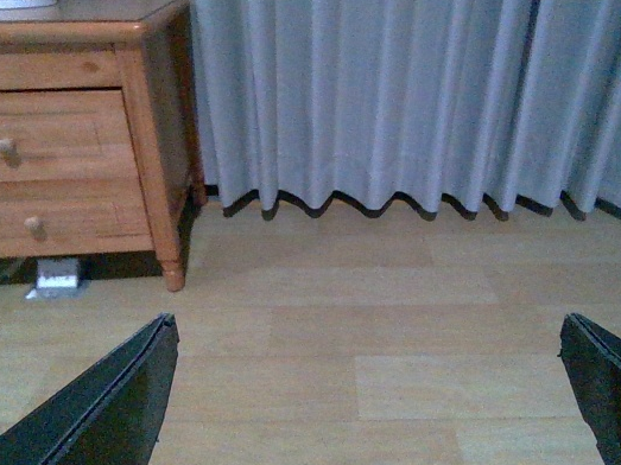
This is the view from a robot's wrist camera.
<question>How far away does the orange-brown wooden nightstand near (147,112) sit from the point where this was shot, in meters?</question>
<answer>0.74 m</answer>
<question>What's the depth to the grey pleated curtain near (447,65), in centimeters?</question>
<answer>89 cm</answer>
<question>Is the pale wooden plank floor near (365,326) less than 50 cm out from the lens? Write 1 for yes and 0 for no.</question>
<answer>0</answer>
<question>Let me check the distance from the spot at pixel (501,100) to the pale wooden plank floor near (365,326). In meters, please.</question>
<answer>0.53 m</answer>
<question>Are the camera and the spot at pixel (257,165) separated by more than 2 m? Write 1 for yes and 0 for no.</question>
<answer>0</answer>
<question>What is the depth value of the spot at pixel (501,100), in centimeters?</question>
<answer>93 cm</answer>
